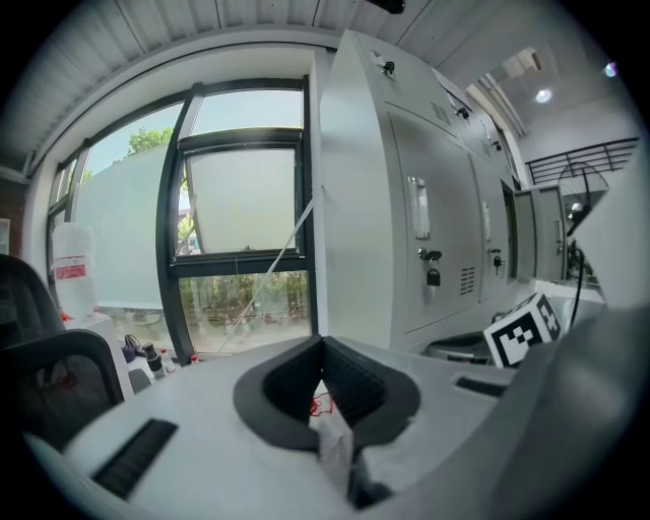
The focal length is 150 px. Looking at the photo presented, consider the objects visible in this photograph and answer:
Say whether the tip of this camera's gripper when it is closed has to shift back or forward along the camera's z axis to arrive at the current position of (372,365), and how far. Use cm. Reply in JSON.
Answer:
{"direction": "back", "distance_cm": 4.6}

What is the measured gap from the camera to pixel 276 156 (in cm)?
86.0

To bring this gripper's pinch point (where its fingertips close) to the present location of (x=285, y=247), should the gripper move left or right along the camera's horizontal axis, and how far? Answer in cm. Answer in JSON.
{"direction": "left", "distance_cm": 15.5}

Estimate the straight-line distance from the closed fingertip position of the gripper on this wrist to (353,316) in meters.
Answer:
0.281

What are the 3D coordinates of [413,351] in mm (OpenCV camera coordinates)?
(170, 173, 237)

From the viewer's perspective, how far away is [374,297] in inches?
10.74

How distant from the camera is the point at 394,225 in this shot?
21.6 centimetres

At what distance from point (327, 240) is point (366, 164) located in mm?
346

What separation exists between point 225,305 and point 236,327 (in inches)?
6.21

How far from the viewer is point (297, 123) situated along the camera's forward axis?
32.95 inches

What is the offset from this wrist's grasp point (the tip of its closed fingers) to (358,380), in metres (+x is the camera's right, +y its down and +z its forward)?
(0.009, 0.007, -0.046)

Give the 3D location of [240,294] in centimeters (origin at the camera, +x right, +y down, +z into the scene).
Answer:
(-50.0, 20.6, 84.9)

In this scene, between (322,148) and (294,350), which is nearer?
(294,350)

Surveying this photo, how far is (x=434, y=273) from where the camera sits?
201 millimetres

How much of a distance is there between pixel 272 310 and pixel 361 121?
0.999 meters

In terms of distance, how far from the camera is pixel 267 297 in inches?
35.95

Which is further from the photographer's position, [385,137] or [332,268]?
[332,268]

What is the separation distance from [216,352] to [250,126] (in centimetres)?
156.6

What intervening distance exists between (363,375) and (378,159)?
28.7 cm

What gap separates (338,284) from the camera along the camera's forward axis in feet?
1.559

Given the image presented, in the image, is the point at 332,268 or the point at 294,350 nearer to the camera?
the point at 294,350

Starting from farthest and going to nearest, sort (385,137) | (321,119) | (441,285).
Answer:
(321,119)
(441,285)
(385,137)

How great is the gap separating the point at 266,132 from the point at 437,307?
47.45 inches

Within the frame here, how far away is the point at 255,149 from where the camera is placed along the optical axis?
82.1 cm

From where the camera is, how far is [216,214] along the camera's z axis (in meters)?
0.828

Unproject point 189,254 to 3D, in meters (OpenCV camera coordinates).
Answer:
(-0.841, -0.035, 0.785)

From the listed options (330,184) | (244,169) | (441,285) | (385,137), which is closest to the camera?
(385,137)
